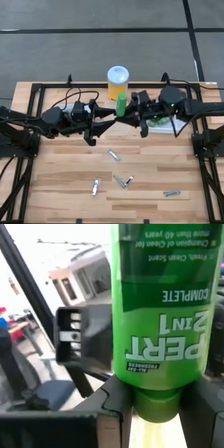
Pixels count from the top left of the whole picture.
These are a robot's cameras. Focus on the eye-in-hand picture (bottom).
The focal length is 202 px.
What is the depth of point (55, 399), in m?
1.662
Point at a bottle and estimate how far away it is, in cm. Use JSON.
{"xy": [161, 305], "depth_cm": 6.7}
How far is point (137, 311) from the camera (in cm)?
6.9
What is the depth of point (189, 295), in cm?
6.7
